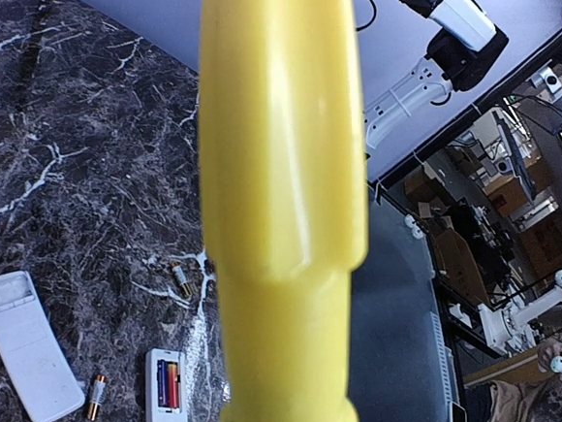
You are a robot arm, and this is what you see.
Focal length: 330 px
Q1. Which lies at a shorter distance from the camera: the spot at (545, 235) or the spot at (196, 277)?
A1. spot at (196, 277)

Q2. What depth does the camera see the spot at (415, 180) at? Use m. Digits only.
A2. 3.58

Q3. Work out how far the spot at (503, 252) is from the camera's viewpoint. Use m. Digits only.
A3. 3.26

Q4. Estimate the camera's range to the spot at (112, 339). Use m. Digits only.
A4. 0.27

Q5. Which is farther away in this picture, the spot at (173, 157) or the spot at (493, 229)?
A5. spot at (493, 229)

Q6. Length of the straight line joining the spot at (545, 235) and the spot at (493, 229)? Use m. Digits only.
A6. 2.08

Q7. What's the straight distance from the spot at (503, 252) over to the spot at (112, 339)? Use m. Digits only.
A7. 4.07

